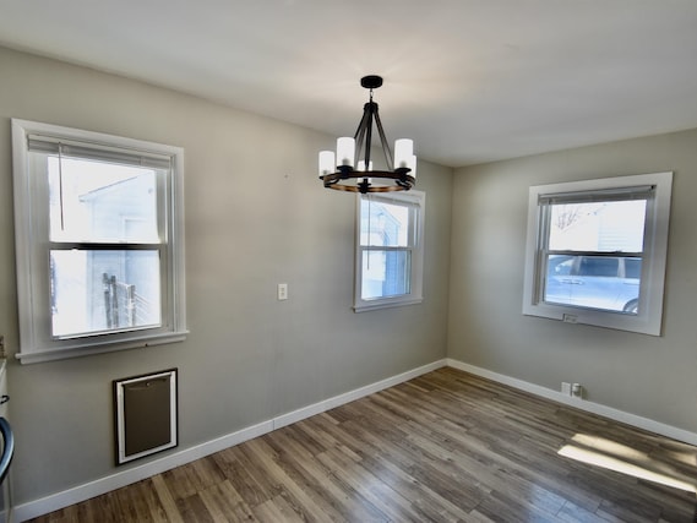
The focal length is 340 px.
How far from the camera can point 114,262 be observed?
2.08 meters

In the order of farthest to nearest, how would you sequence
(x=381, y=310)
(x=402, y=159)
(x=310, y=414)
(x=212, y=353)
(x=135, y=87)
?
(x=381, y=310) → (x=310, y=414) → (x=212, y=353) → (x=135, y=87) → (x=402, y=159)

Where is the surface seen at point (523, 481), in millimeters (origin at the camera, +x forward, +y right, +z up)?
(2290, 1161, -1463)

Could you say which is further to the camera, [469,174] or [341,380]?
[469,174]

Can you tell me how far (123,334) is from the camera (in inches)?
81.8

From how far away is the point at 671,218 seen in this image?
284 cm

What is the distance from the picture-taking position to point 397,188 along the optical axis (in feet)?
6.45

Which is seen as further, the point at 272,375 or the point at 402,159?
the point at 272,375

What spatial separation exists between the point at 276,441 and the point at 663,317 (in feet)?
10.9

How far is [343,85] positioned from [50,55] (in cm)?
159

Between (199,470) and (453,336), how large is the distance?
318 cm

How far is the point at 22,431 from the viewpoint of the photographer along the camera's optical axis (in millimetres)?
1811

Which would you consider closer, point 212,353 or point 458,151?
point 212,353

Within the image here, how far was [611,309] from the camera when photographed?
10.4 ft

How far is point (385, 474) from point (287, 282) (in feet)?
5.14

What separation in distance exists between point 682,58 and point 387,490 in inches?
114

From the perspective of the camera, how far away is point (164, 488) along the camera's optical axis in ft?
6.99

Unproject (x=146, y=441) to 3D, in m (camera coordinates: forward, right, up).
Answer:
(2.18, -1.30, -1.16)

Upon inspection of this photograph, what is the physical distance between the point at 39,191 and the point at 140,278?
0.69 m

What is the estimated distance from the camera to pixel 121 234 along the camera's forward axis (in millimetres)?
2086

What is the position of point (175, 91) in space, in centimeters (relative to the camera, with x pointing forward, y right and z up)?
(222, -113, 111)

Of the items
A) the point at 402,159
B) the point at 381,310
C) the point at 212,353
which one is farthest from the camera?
the point at 381,310

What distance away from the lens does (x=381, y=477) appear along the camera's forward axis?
230 cm
